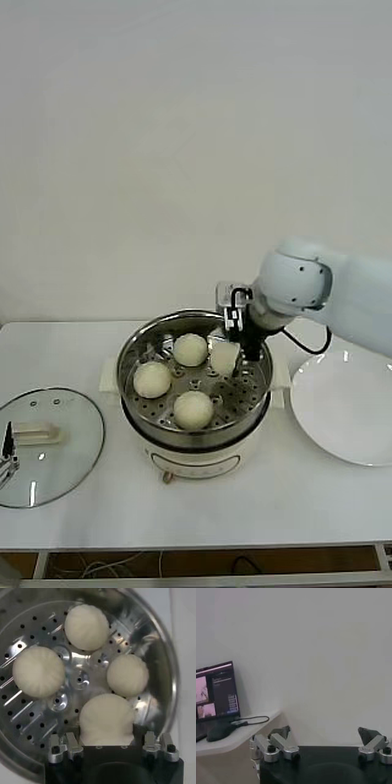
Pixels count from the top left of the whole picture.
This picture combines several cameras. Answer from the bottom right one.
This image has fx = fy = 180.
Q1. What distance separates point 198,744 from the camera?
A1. Along the camera's viewing axis, point 198,744 is 54.9cm out.

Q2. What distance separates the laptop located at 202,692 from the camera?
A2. Along the camera's viewing axis, the laptop located at 202,692 is 86.5cm out.

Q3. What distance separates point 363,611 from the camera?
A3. Along the camera's viewing axis, point 363,611 is 64.0cm out.

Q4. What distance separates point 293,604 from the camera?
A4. Along the camera's viewing axis, point 293,604 is 72.6cm out.

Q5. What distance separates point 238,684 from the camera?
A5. Along the camera's viewing axis, point 238,684 is 84.3cm out.

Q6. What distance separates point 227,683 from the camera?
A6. Along the camera's viewing axis, point 227,683 is 81.9cm out.

